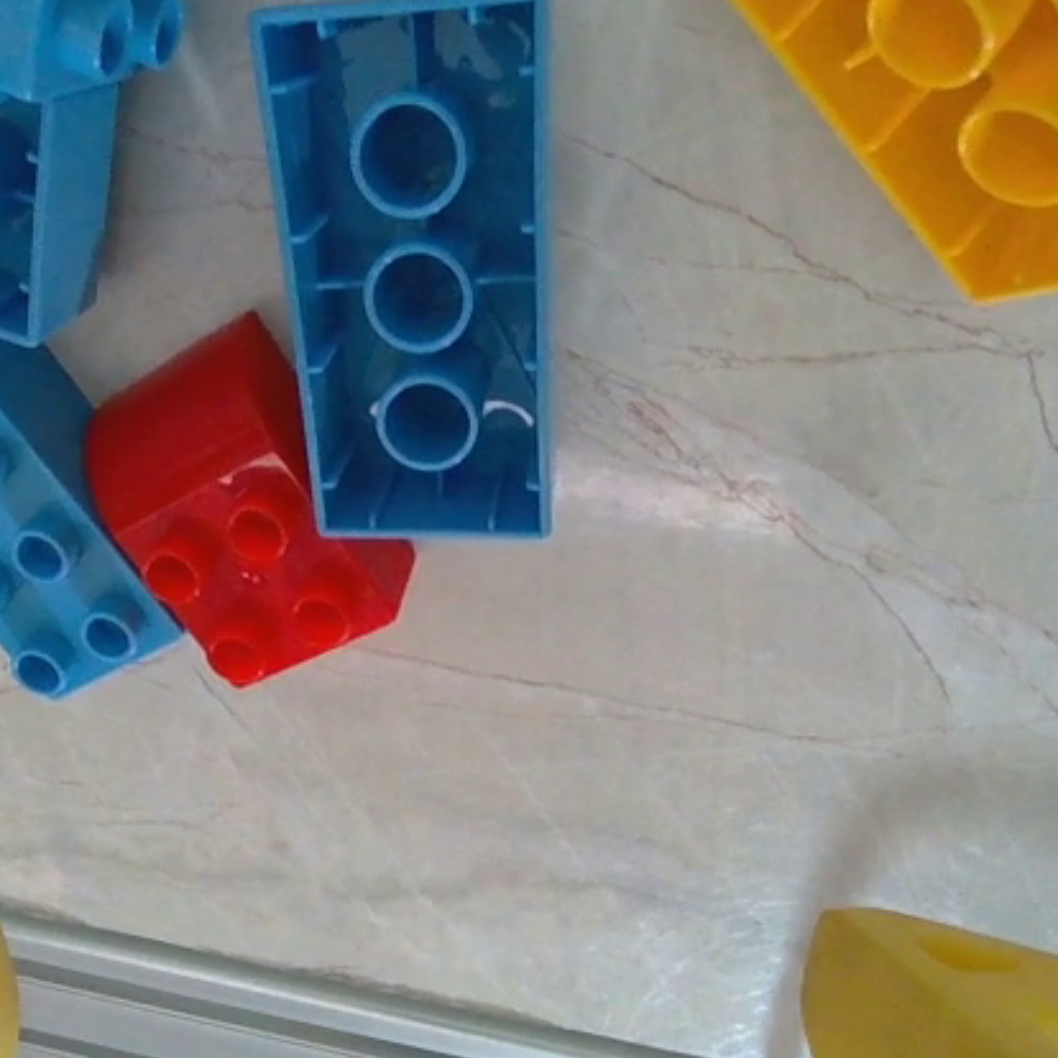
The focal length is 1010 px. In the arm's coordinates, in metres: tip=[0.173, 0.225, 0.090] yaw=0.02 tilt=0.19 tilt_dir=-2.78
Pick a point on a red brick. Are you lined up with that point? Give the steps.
Red brick: at (244, 530)
Where the gripper would land: (489, 556)
Gap right in the image ~ -0.033 m
Gap up in the image ~ 0.013 m
Image right, in the arm's axes = (cos(yaw), sin(yaw)) = (cos(0.02), sin(0.02)) = (1.000, 0.020)
Image up, in the arm's axes = (-sin(yaw), cos(yaw)) = (-0.020, 1.000)
Move = gap right * image right + gap up * image up = -0.033 * (1.000, 0.020) + 0.013 * (-0.020, 1.000) = (-0.033, 0.012) m
Target = tip + move = (0.173, 0.225) + (-0.033, 0.012) = (0.140, 0.237) m
Distance to move = sqrt((-0.033)**2 + 0.012**2) = 0.035 m
Lined up (within 0.02 m)? 0.035 >= 0.02, so no
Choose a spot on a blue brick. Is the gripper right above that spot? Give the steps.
Blue brick: at (407, 264)
Where the gripper would land: (489, 556)
Gap right in the image ~ -0.010 m
Gap up in the image ~ 0.049 m
Image right, in the arm's axes = (cos(yaw), sin(yaw)) = (cos(0.02), sin(0.02)) = (1.000, 0.020)
Image up, in the arm's axes = (-sin(yaw), cos(yaw)) = (-0.020, 1.000)
Move = gap right * image right + gap up * image up = -0.010 * (1.000, 0.020) + 0.049 * (-0.020, 1.000) = (-0.011, 0.049) m
Target = tip + move = (0.173, 0.225) + (-0.011, 0.049) = (0.162, 0.274) m
Distance to move = sqrt((-0.011)**2 + 0.049**2) = 0.050 m
Lined up (within 0.02 m)? 0.050 >= 0.02, so no
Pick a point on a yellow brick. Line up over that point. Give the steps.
Yellow brick: at (964, 98)
Where the gripper would land: (489, 556)
Gap right in the image ~ 0.050 m
Gap up in the image ~ 0.068 m
Image right, in the arm's axes = (cos(yaw), sin(yaw)) = (cos(0.02), sin(0.02)) = (1.000, 0.020)
Image up, in the arm's axes = (-sin(yaw), cos(yaw)) = (-0.020, 1.000)
Move = gap right * image right + gap up * image up = 0.050 * (1.000, 0.020) + 0.068 * (-0.020, 1.000) = (0.049, 0.069) m
Target = tip + move = (0.173, 0.225) + (0.049, 0.069) = (0.222, 0.294) m
Distance to move = sqrt(0.049**2 + 0.069**2) = 0.085 m
Lined up to begin with (within 0.02 m)? 0.085 >= 0.02, so no
